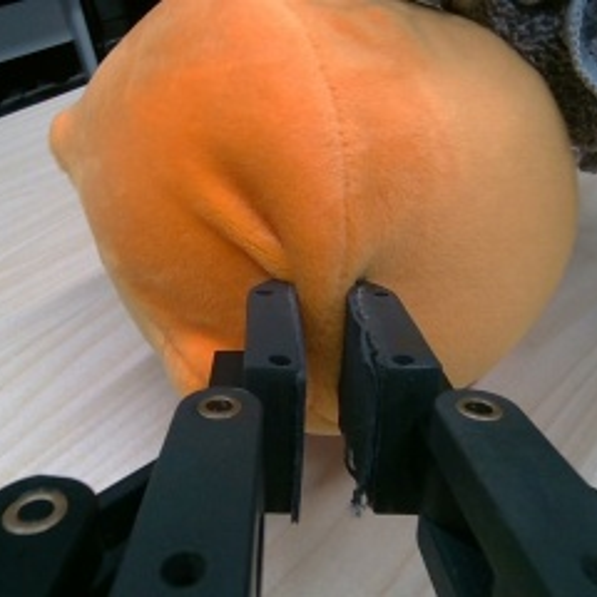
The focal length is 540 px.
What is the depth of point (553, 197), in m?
0.13
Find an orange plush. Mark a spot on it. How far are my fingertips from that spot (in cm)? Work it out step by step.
Where the fingertips would meet: pixel (317, 334), depth ≈ 11.4 cm
Orange plush: pixel (312, 143), depth ≈ 10.7 cm
Forward = object depth - fingertip depth = 10.7 - 11.4 = -0.7 cm
Right of the fingertips ≈ -0.1 cm
Down from the fingertips ≈ -3.8 cm
Total distance = √(forward² + right² + down²) = √((-0.7)² + (-0.1)² + (-3.8)²) = 3.9 cm
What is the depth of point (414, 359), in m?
0.08
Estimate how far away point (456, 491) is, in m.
0.06
